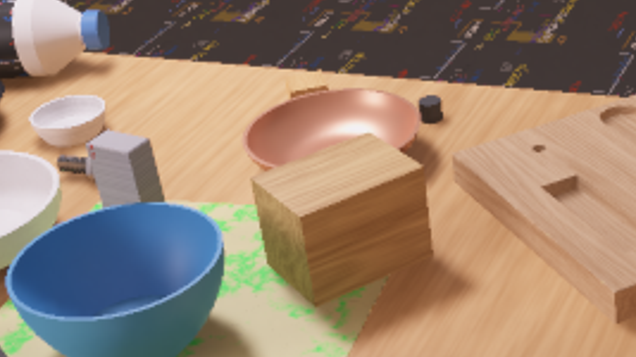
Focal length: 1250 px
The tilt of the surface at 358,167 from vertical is 90 deg.
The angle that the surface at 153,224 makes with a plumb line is 12 deg.
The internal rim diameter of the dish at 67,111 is 0.051 m.
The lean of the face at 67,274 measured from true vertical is 25 deg.
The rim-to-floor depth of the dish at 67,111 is 0.013 m.
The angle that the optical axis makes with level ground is 28 deg.
